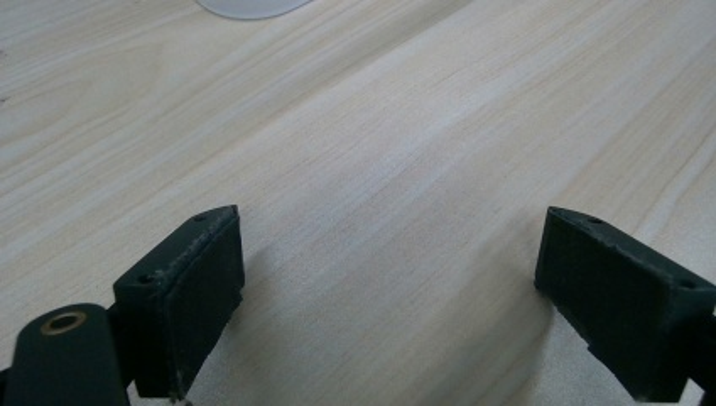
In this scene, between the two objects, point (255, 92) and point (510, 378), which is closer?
point (510, 378)

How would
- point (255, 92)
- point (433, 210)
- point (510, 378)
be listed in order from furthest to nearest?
point (255, 92) > point (433, 210) > point (510, 378)

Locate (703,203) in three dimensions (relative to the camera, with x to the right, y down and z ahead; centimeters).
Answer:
(11.7, 0.0, 12.3)

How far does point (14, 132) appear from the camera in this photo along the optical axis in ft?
0.475

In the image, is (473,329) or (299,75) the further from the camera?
(299,75)

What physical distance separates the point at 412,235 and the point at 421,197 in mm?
15

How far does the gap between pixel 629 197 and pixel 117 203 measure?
17.9cm

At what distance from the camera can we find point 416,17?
16.5 centimetres

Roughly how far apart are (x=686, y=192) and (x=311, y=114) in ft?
0.446

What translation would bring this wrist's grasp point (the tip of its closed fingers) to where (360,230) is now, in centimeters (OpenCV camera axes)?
(-0.9, 0.2, 0.9)

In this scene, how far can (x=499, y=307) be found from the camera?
0.365ft

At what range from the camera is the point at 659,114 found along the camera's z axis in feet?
0.457

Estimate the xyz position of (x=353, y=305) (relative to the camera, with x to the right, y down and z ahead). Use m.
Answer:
(-0.001, 0.031, 0.112)

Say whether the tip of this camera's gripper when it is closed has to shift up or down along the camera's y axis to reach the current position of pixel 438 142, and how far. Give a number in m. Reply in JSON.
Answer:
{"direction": "up", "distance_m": 0.030}

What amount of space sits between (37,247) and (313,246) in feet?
0.308

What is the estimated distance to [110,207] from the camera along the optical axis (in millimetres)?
129

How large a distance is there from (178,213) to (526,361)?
12.1 centimetres

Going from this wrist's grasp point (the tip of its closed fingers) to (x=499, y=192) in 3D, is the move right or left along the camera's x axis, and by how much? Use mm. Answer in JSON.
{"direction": "right", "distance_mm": 39}

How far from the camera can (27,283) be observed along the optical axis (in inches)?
4.65

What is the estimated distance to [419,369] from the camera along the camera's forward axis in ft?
0.342

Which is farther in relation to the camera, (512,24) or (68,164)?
(512,24)

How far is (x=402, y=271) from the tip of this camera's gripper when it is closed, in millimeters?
15

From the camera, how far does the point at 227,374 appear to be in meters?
0.103

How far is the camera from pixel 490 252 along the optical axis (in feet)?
0.389

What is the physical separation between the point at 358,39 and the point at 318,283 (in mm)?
107

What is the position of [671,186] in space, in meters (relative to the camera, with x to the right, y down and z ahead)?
(0.109, -0.006, 0.126)

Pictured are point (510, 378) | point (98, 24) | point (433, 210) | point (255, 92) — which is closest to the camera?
point (510, 378)
